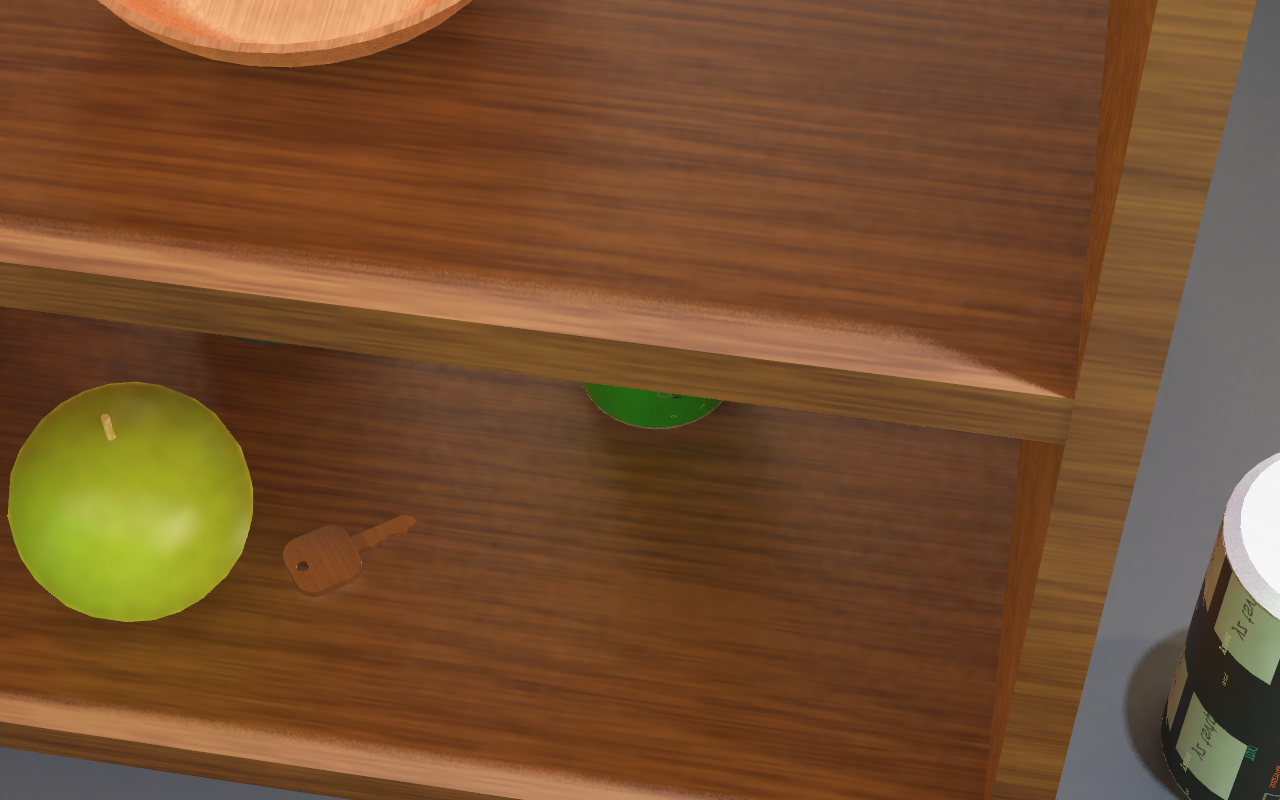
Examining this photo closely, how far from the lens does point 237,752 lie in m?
0.773

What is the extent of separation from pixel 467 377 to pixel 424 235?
0.269m

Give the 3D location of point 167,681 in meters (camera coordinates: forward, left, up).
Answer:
(0.788, 0.148, -0.088)

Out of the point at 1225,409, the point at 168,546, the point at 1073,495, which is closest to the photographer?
the point at 1073,495

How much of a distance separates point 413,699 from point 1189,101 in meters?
0.381

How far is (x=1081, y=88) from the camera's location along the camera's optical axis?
2.021 feet

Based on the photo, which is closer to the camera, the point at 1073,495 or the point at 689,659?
the point at 1073,495

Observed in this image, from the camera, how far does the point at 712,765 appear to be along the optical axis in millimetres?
768

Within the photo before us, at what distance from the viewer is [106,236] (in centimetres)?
59.2

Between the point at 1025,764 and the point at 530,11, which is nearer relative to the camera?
the point at 530,11

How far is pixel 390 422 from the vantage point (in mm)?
847

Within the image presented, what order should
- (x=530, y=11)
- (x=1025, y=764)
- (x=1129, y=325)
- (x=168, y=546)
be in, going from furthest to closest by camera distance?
(x=168, y=546) > (x=1025, y=764) > (x=530, y=11) > (x=1129, y=325)

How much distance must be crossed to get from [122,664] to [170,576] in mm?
48

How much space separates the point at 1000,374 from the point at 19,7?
0.266m

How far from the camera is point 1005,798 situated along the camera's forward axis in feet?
2.326

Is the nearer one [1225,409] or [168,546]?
[168,546]

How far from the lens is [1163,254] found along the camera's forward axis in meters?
0.516

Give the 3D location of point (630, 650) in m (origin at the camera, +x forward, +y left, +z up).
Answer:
(0.792, 0.003, -0.079)

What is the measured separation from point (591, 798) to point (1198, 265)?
1.013ft

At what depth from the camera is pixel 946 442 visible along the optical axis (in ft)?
2.751

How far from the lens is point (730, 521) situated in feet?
2.693

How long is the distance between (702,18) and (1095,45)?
9.8cm

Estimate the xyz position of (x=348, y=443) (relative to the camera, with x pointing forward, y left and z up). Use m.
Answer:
(0.842, 0.097, -0.015)
